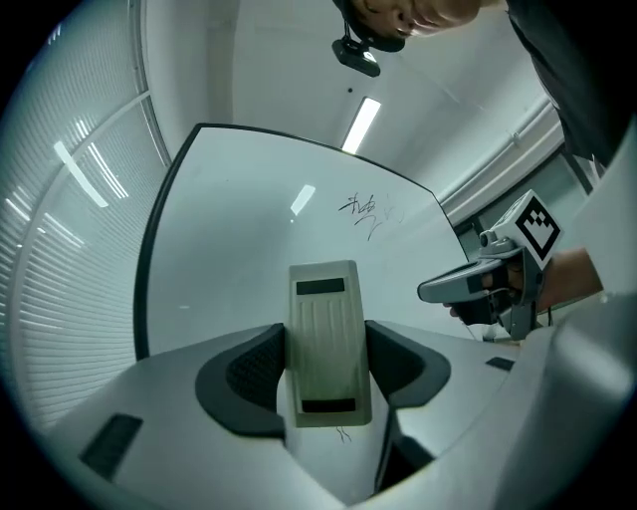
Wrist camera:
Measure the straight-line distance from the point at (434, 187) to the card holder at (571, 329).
I can't find the card holder in this picture.
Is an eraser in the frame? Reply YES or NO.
YES
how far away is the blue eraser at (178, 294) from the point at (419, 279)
I don't see any blue eraser in this image.
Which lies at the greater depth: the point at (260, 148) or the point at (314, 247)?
The point at (260, 148)
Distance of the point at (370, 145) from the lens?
About 194.6 cm
